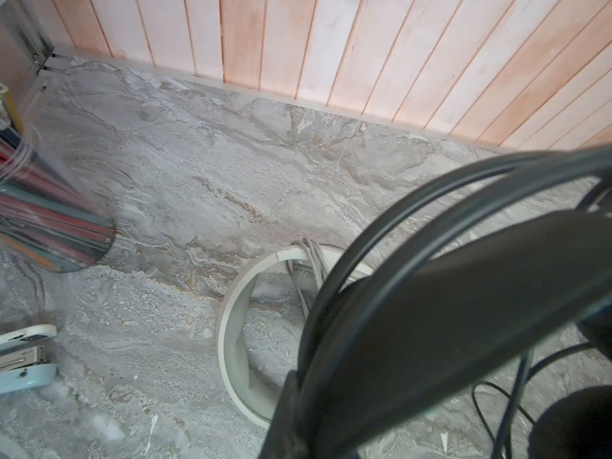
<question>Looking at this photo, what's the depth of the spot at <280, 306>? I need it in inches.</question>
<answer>13</answer>
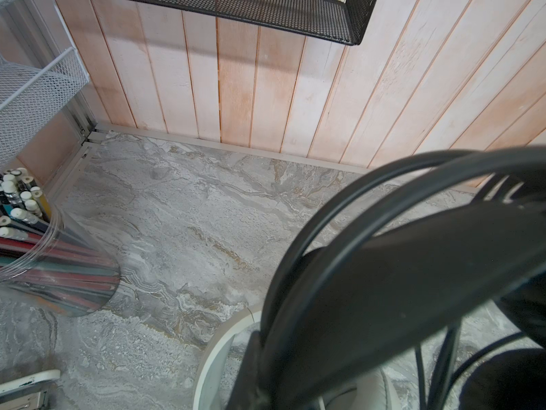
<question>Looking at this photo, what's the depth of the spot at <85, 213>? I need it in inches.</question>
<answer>14</answer>
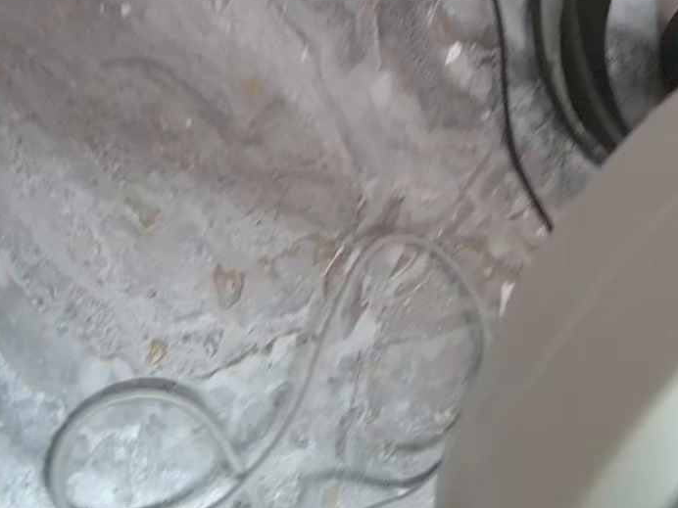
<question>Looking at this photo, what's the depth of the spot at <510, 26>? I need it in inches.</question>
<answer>14</answer>
